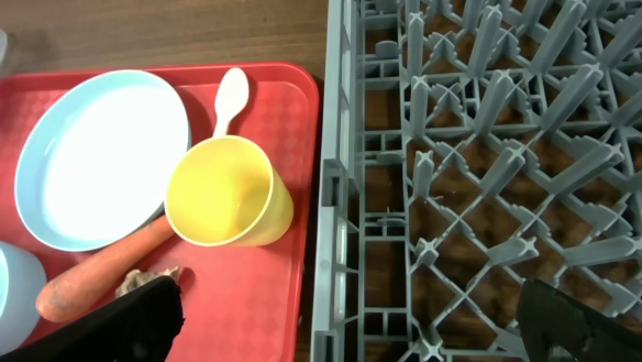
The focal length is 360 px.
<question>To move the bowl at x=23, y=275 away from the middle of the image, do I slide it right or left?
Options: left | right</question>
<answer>left</answer>
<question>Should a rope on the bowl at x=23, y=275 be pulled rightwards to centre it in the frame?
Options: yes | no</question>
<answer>yes</answer>
